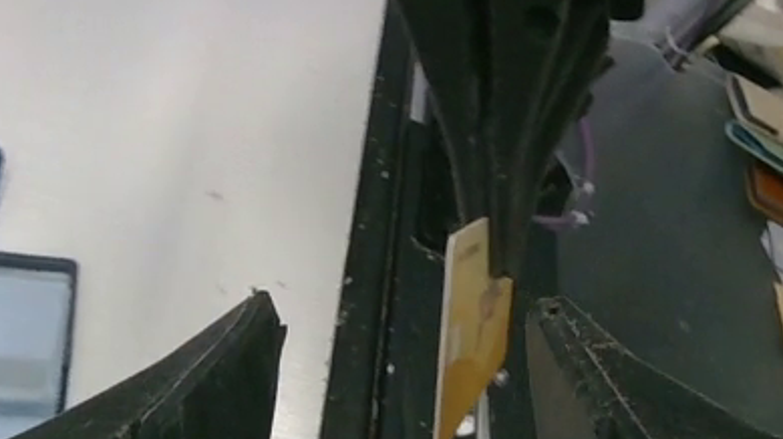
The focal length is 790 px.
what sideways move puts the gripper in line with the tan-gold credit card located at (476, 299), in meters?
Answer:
0.016 meters to the right.
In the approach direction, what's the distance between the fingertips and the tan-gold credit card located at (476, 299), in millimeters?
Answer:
35 millimeters.
